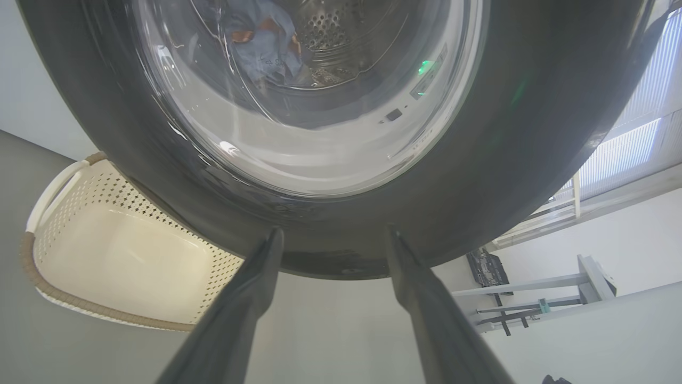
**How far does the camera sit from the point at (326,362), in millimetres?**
It's roughly 607 mm from the lens.

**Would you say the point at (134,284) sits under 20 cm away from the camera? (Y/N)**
N

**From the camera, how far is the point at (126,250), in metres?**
It's about 0.435 m away.

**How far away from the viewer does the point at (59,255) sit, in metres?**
It's about 0.354 m away.

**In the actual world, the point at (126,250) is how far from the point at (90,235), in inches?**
That's roughly 2.2 in.

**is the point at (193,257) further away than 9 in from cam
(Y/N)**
Y

